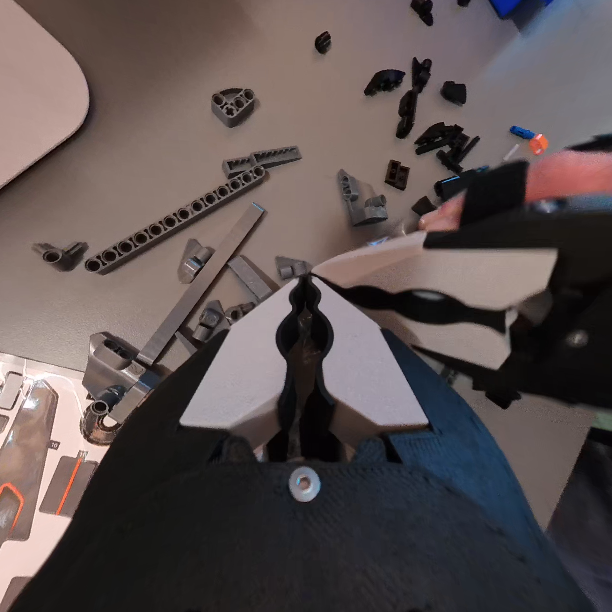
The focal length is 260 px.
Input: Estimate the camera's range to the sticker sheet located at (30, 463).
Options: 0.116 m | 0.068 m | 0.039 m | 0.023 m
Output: 0.116 m
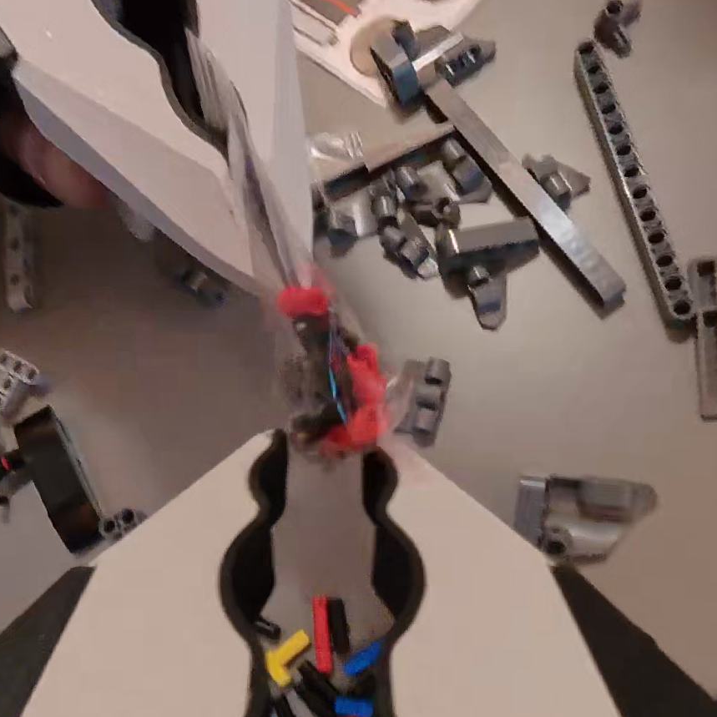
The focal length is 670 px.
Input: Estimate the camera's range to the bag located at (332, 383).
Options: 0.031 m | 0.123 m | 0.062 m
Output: 0.123 m
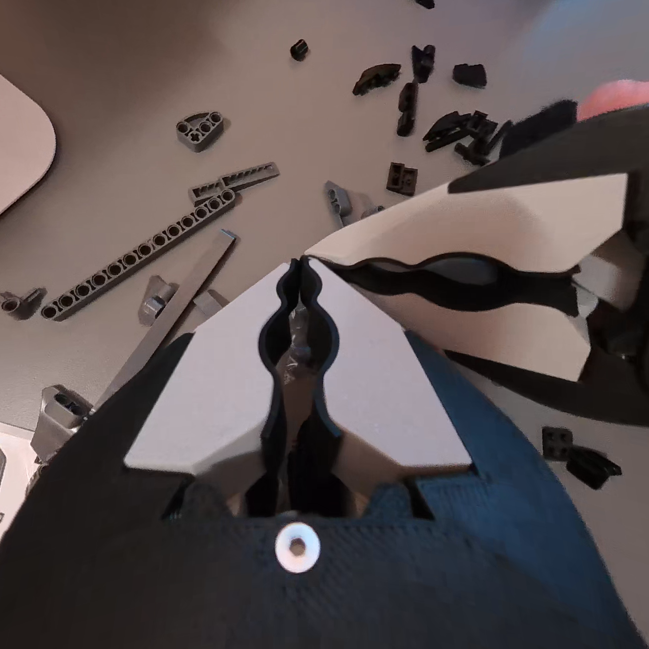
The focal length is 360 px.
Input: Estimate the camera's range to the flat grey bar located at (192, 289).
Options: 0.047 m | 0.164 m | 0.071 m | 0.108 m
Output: 0.164 m
